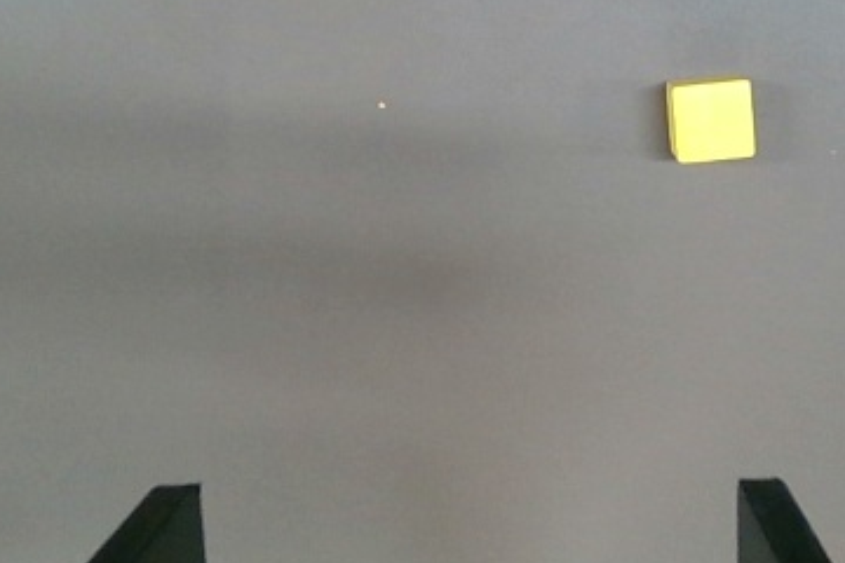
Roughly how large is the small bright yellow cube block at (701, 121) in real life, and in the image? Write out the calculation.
Real size ≈ 5.3 cm
Endpoints: (670, 121), (754, 121)
Size in the image = 754 - 670 = 84 px
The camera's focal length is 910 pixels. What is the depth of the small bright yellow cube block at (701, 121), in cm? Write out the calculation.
Distance = focal length · real size / size in the image = 910 · 5.3 / 84 = 57.4 cm
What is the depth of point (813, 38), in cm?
60.5
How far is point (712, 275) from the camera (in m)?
0.637
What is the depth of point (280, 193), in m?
0.642
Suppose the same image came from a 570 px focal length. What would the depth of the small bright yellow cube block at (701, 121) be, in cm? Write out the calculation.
Distance = focal length · real size / size in the image = 570 · 5.3 / 84 = 36.0 cm
